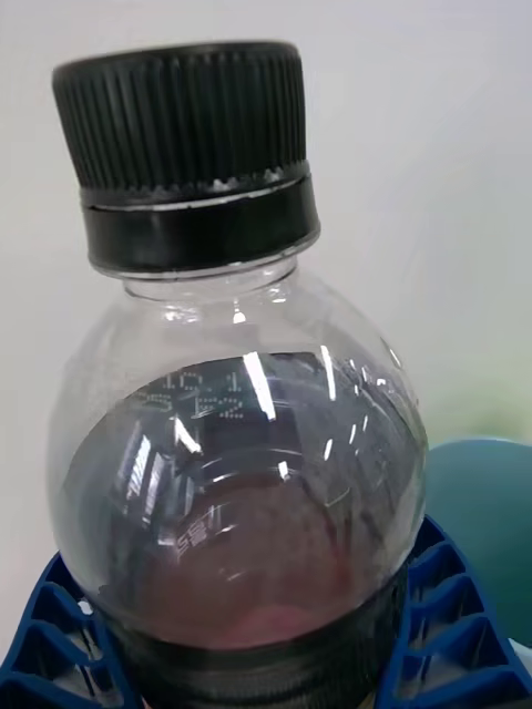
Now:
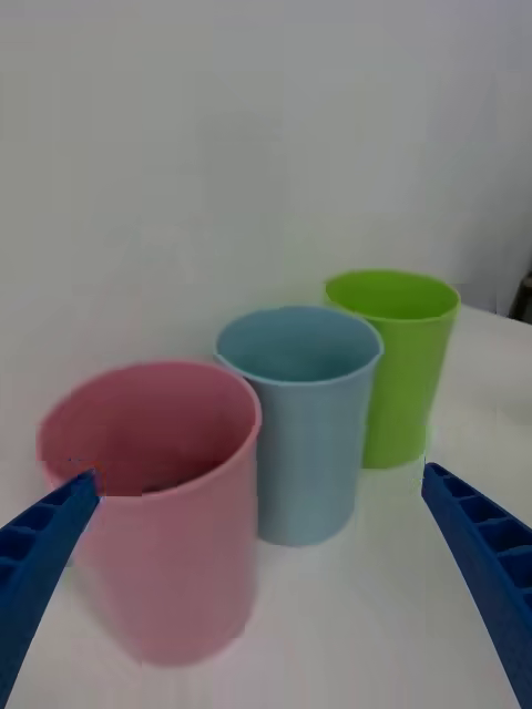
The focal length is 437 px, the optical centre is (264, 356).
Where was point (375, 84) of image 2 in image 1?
out of view
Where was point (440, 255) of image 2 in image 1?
out of view
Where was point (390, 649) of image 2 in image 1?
out of view
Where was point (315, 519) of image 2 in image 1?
out of view
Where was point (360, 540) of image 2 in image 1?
out of view
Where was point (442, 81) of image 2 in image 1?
out of view
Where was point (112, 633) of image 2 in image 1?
out of view
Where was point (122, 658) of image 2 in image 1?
out of view
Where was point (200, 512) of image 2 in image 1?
out of view
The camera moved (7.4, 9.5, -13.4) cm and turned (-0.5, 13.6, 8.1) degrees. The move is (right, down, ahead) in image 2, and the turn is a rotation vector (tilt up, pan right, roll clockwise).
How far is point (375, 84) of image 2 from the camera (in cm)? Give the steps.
In image 1: out of view, so can't triangulate
Depth by eye ≈ 58.5 cm
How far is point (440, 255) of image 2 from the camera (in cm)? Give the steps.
In image 1: out of view, so can't triangulate
Depth by eye ≈ 88.6 cm
